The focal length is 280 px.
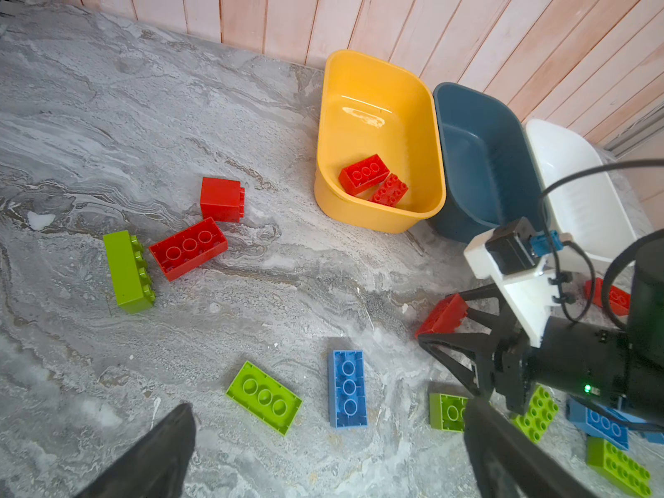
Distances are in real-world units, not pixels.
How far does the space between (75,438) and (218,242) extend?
182mm

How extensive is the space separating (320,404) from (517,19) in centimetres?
60.4

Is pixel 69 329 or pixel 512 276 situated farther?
pixel 69 329

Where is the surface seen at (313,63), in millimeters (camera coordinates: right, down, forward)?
(-33, -302, 493)

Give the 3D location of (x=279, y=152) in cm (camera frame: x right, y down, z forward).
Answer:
(-7.1, -12.0, 37.5)

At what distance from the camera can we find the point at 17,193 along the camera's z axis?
267 millimetres

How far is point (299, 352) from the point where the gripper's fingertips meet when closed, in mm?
199

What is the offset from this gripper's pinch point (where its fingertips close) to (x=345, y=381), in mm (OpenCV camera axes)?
(14, 66, 169)

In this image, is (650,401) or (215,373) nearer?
(650,401)

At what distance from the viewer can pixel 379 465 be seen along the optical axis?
265 millimetres

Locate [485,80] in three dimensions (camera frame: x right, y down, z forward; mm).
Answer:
(291, -298, 535)

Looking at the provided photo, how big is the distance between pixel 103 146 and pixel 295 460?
1.198 ft

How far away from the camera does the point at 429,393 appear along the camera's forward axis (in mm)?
307

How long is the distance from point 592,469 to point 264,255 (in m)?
0.45

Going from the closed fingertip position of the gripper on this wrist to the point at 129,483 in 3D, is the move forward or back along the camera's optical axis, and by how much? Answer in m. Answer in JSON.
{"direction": "back", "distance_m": 0.032}

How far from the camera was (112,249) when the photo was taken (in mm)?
243

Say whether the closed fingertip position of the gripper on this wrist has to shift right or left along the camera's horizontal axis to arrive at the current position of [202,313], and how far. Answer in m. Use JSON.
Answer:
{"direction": "left", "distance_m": 0.127}

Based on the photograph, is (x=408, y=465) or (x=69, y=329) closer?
(x=69, y=329)

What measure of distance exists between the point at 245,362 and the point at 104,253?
0.17 metres

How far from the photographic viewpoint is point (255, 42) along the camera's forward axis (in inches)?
18.05

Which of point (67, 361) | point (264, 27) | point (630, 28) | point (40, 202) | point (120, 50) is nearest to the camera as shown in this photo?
point (67, 361)

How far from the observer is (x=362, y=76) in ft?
1.38

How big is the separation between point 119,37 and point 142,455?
1.627ft

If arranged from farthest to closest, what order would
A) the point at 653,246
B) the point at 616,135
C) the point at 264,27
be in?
the point at 616,135, the point at 264,27, the point at 653,246

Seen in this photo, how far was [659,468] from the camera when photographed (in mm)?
356

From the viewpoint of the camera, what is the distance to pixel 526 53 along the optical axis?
0.50m

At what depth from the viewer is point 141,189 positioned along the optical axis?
0.30 metres
